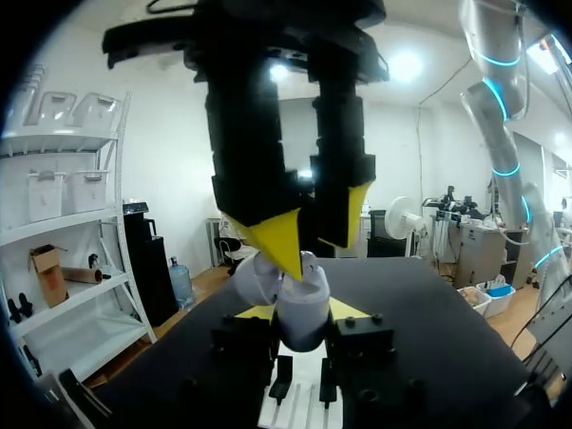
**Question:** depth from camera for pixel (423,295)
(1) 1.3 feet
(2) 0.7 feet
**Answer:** 1

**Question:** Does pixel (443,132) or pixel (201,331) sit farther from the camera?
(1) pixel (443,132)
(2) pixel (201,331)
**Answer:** 1

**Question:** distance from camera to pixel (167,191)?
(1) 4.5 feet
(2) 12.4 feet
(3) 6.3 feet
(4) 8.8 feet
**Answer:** 3

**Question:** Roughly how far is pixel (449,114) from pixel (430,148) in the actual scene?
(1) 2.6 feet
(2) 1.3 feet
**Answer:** 1

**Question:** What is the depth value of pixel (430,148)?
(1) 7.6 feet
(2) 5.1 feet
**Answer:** 1

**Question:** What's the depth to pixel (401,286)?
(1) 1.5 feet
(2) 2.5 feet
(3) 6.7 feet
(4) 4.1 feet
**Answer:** 1

